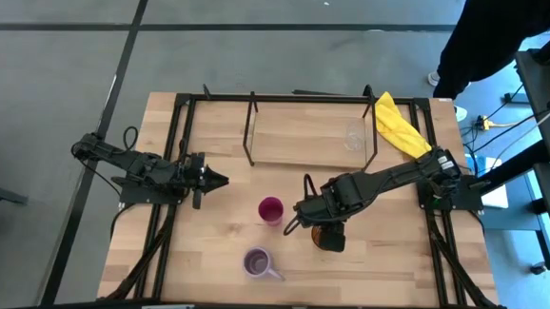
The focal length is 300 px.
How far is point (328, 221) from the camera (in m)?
0.767
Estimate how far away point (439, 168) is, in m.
0.625
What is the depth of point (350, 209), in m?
0.603
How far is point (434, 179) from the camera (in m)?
0.657
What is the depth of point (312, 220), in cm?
65.1
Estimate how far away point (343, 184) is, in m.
0.610
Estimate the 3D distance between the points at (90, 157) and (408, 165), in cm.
91.8
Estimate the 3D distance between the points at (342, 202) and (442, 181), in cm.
23.6
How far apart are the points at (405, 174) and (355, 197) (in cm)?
12.0
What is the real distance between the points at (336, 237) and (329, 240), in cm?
1.8
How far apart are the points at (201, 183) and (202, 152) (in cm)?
11.5
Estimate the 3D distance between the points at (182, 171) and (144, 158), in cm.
10.7
